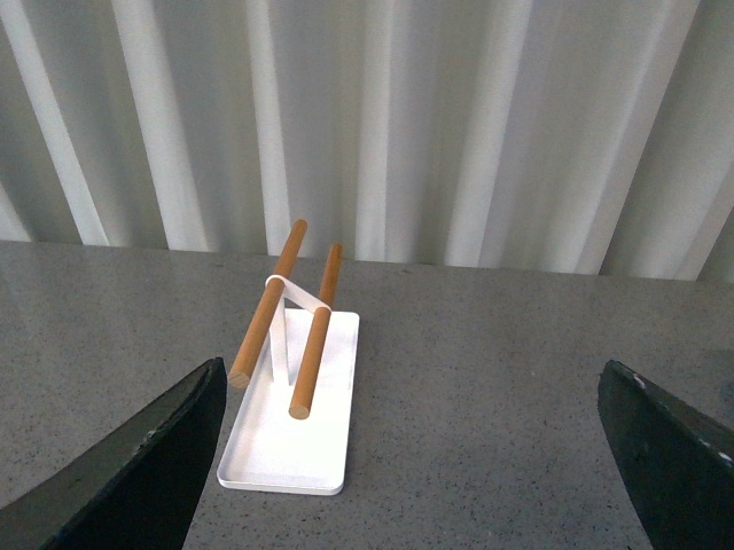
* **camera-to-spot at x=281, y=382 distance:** 18.8 inches.
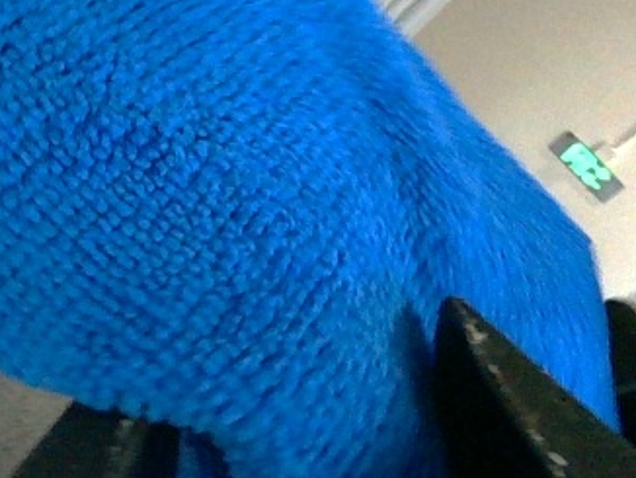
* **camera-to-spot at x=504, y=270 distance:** 5.1 inches.
